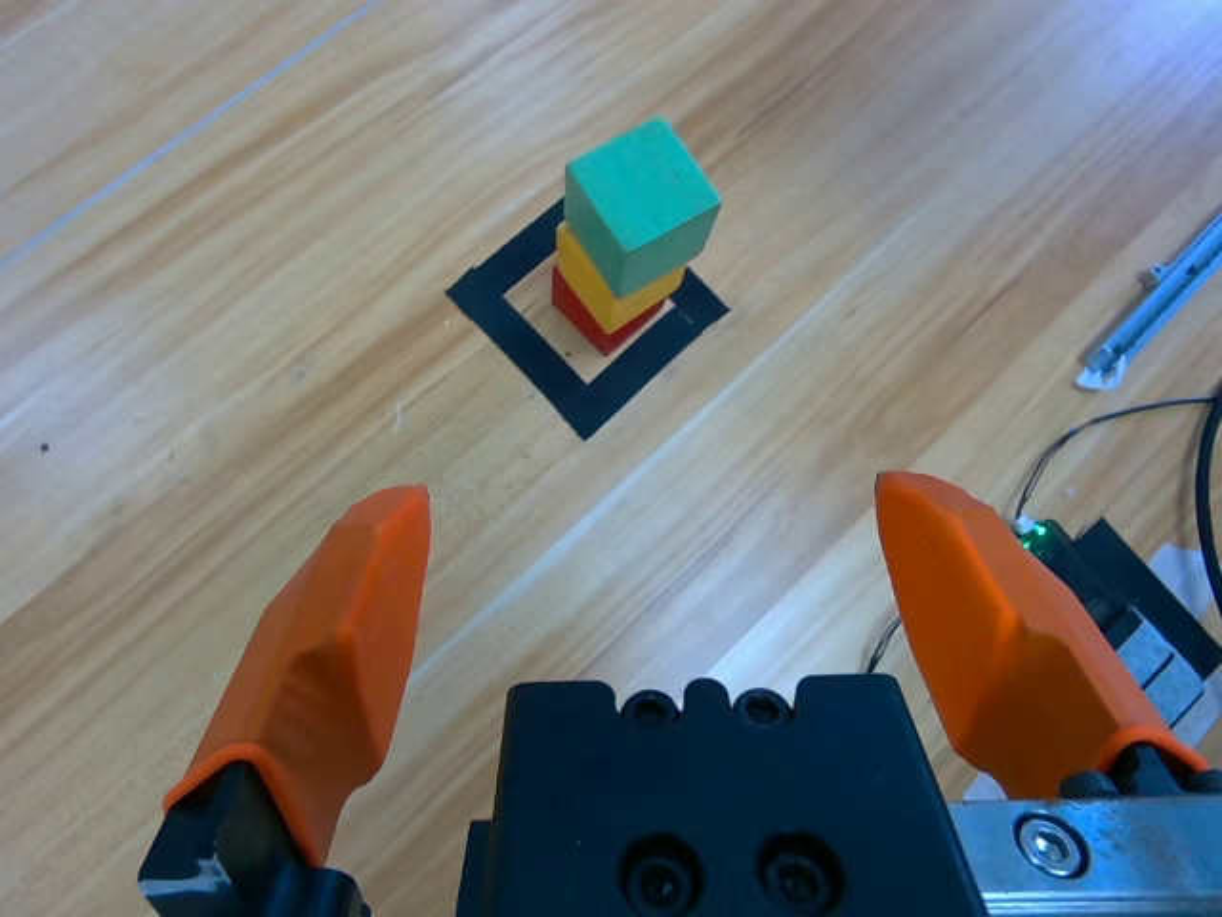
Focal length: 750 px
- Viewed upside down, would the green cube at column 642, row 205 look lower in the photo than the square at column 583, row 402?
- yes
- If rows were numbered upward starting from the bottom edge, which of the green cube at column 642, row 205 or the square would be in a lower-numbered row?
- the square
